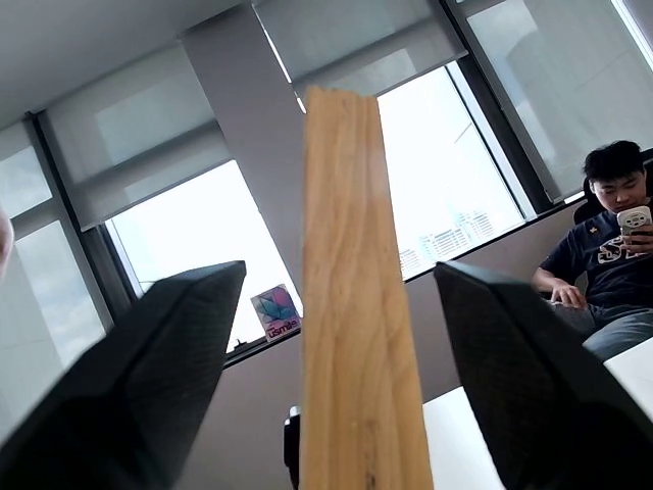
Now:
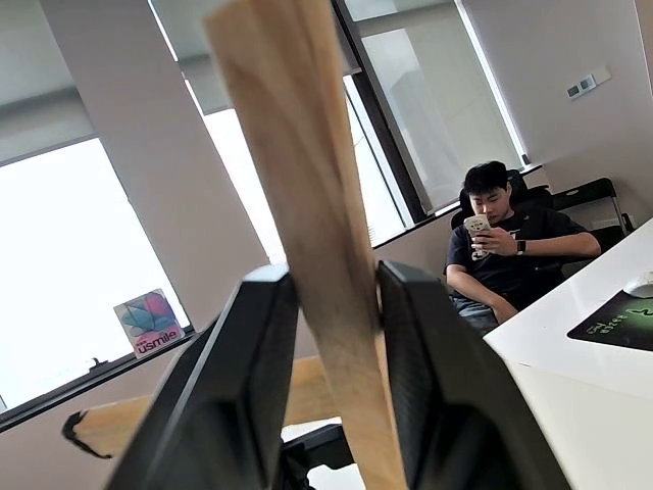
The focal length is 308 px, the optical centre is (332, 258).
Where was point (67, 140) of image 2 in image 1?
[212, 165]
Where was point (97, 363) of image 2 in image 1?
[239, 343]
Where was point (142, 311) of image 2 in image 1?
[270, 303]
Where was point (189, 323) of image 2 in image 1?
[306, 314]
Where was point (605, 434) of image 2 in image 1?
out of view
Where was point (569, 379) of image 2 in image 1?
out of view
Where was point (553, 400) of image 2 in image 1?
out of view
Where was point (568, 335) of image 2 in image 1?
out of view
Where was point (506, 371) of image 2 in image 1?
on the gripper
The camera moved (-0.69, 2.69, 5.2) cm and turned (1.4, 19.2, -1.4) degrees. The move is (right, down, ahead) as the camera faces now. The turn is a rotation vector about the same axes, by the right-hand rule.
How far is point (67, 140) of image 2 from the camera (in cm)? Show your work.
Same point in image 1: (212, 165)
Lens distortion: small
With the camera's turn undone = (212, 165) rotated by (-1.4, -19.2, 1.4) degrees = (74, 149)
Shift in y = 149 - 140 = 9 px, too small to triangulate
Depth ≈ 159.6 cm
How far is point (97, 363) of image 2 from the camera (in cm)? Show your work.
Same point in image 1: (239, 343)
Lens distortion: small
With the camera's turn undone = (239, 343) rotated by (-1.4, -19.2, 1.4) degrees = (104, 364)
Shift in x = 104 - 97 = 7 px, too small to triangulate
Depth ≈ 161.2 cm
